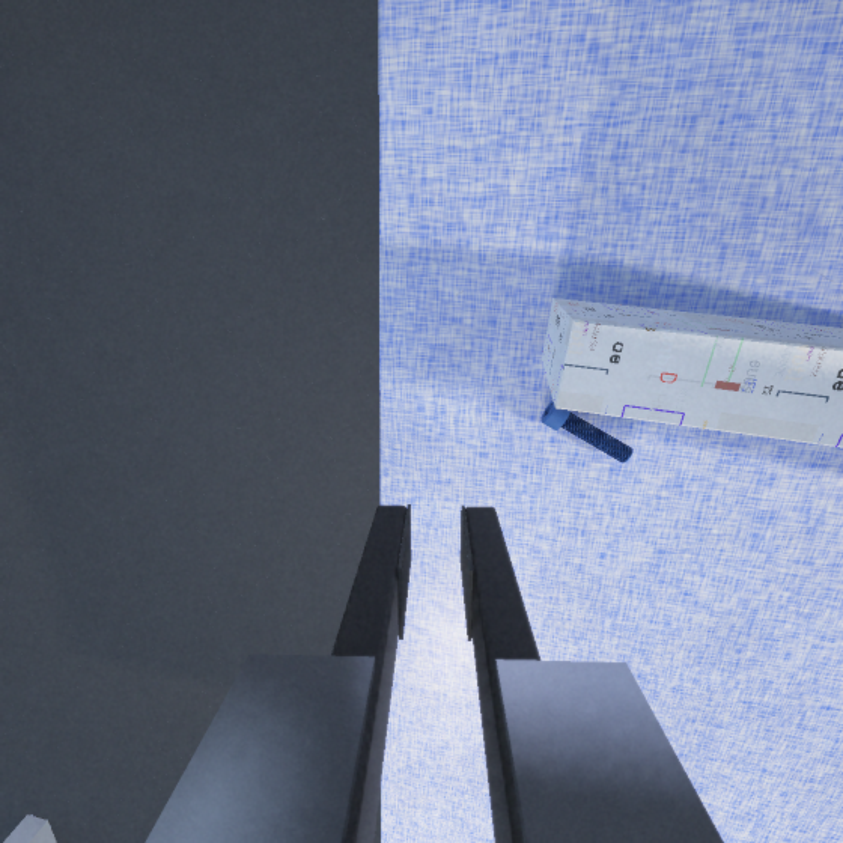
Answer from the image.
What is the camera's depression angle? 67 deg
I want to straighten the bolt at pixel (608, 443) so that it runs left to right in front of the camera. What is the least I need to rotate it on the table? 28 deg
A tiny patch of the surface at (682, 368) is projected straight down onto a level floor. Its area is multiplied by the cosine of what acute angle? 0 deg
